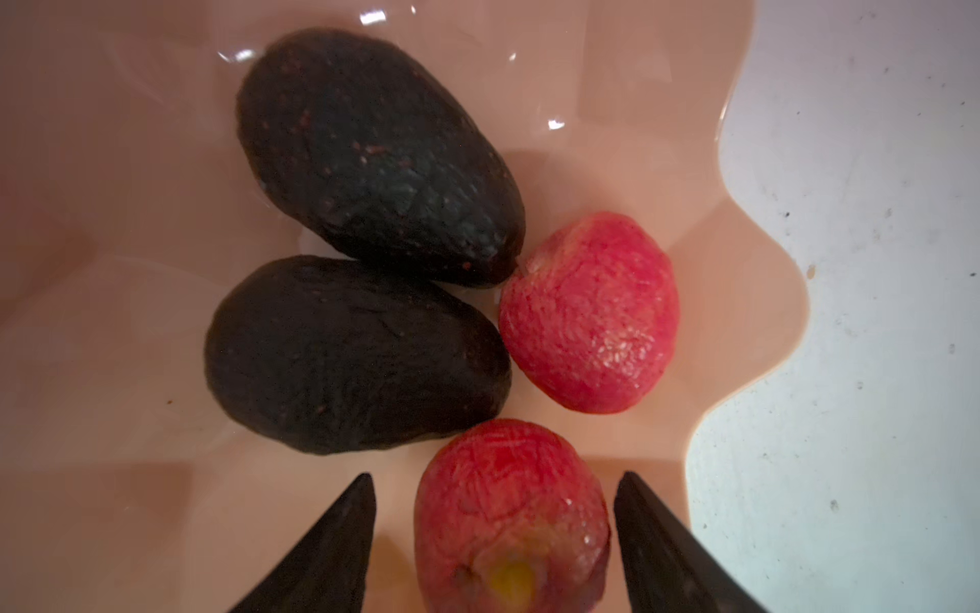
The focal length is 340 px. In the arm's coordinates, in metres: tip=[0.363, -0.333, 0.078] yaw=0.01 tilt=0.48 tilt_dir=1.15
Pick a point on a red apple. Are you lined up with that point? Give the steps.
Red apple: pixel (512, 518)
Where the gripper would land: (489, 499)
Gap right in the image ≈ 0.003 m
Gap up in the image ≈ 0.003 m
Image right, in the arm's axes = (cos(yaw), sin(yaw)) = (cos(0.01), sin(0.01)) = (1.000, 0.010)
Image up, in the arm's axes = (-sin(yaw), cos(yaw)) = (-0.010, 1.000)
Move = gap right × image right + gap up × image up = 0.003 × (1.000, 0.010) + 0.003 × (-0.010, 1.000) = (0.003, 0.003) m
New position = tip + move = (0.363, -0.333) + (0.003, 0.003) = (0.366, -0.330) m
Distance to move = √(0.003² + 0.003²) = 0.004 m
Lined up (within 0.02 m)? 0.004 < 0.02, so yes
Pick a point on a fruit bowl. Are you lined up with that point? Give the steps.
Fruit bowl: pixel (566, 77)
Where the gripper would land: (489, 499)
Gap right in the image ≈ 0.036 m
Gap up in the image ≈ 0.127 m
Image right, in the arm's axes = (cos(yaw), sin(yaw)) = (cos(0.01), sin(0.01)) = (1.000, 0.010)
Image up, in the arm's axes = (-sin(yaw), cos(yaw)) = (-0.010, 1.000)
Move = gap right × image right + gap up × image up = 0.036 × (1.000, 0.010) + 0.127 × (-0.010, 1.000) = (0.035, 0.127) m
New position = tip + move = (0.363, -0.333) + (0.035, 0.127) = (0.398, -0.206) m
Distance to move = √(0.035² + 0.127²) = 0.132 m
Lined up (within 0.02 m)? 0.132 ≥ 0.02, so no
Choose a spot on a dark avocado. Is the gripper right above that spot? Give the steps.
Dark avocado: pixel (372, 158)
Where the gripper would land: (489, 499)
Gap right in the image ≈ -0.030 m
Gap up in the image ≈ 0.086 m
Image right, in the arm's axes = (cos(yaw), sin(yaw)) = (cos(0.01), sin(0.01)) = (1.000, 0.010)
Image up, in the arm's axes = (-sin(yaw), cos(yaw)) = (-0.010, 1.000)
Move = gap right × image right + gap up × image up = -0.030 × (1.000, 0.010) + 0.086 × (-0.010, 1.000) = (-0.031, 0.086) m
New position = tip + move = (0.363, -0.333) + (-0.031, 0.086) = (0.332, -0.247) m
Distance to move = √((-0.031)² + 0.086²) = 0.091 m
Lined up (within 0.02 m)? 0.091 ≥ 0.02, so no
